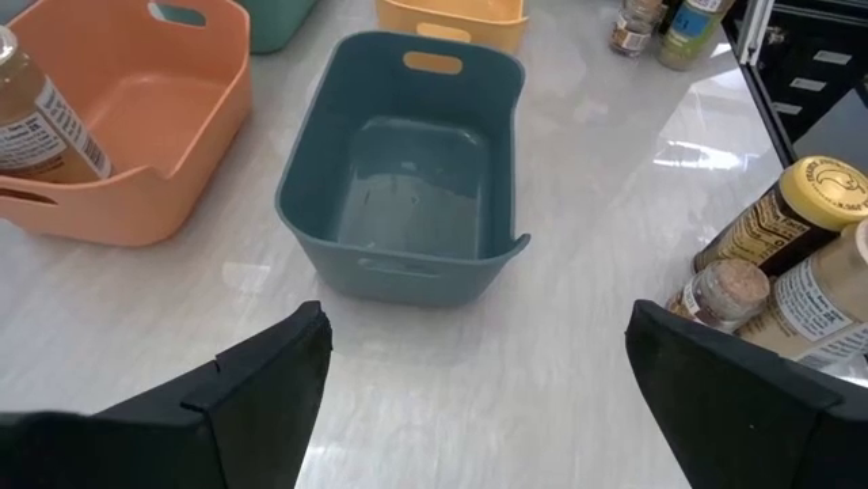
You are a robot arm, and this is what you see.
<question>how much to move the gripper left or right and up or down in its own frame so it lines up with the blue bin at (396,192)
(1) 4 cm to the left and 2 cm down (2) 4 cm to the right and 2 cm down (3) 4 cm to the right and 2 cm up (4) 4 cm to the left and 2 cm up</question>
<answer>1</answer>
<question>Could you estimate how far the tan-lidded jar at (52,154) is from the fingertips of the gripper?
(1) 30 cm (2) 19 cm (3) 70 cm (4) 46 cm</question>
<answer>1</answer>
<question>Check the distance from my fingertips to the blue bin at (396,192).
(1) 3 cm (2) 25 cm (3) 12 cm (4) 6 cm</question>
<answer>2</answer>
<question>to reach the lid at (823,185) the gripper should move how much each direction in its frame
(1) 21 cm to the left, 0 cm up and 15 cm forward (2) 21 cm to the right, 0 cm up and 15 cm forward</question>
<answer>2</answer>
